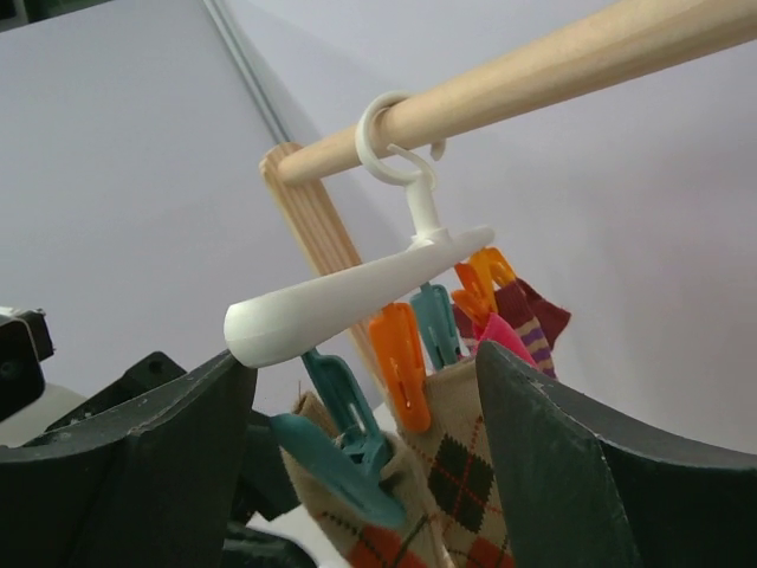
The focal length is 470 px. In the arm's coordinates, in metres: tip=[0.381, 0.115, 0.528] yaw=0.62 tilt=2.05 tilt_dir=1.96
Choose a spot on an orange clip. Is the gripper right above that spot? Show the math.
Orange clip: pixel (393, 330)
Spot straight below the gripper: (366, 350)
Offset right in the image ≈ 0.004 m
Offset up in the image ≈ 0.042 m
Image right, in the arm's axes = (cos(yaw), sin(yaw)) = (cos(0.62), sin(0.62)) = (0.814, 0.581)
Image up, in the arm's axes = (-sin(yaw), cos(yaw)) = (-0.581, 0.814)
Move = offset right · image right + offset up · image up = 0.004 · (0.814, 0.581) + 0.042 · (-0.581, 0.814) = (-0.021, 0.037) m
New position = tip + move = (0.381, 0.115) + (-0.021, 0.037) = (0.360, 0.152) m
Distance to move = √((-0.021)² + 0.037²) = 0.043 m
Lined up (within 0.02 m)? 0.043 ≥ 0.02, so no
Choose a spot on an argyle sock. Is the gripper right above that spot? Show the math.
Argyle sock: pixel (367, 544)
Spot straight below the gripper: (366, 350)
Offset right in the image ≈ -0.028 m
Offset up in the image ≈ -0.010 m
Image right, in the arm's axes = (cos(yaw), sin(yaw)) = (cos(0.62), sin(0.62)) = (0.814, 0.581)
Image up, in the arm's axes = (-sin(yaw), cos(yaw)) = (-0.581, 0.814)
Move = offset right · image right + offset up · image up = -0.028 · (0.814, 0.581) + (-0.010) · (-0.581, 0.814) = (-0.017, -0.024) m
New position = tip + move = (0.381, 0.115) + (-0.017, -0.024) = (0.364, 0.091) m
Distance to move = √((-0.017)² + (-0.024)²) = 0.029 m
Lined up (within 0.02 m)? 0.029 ≥ 0.02, so no
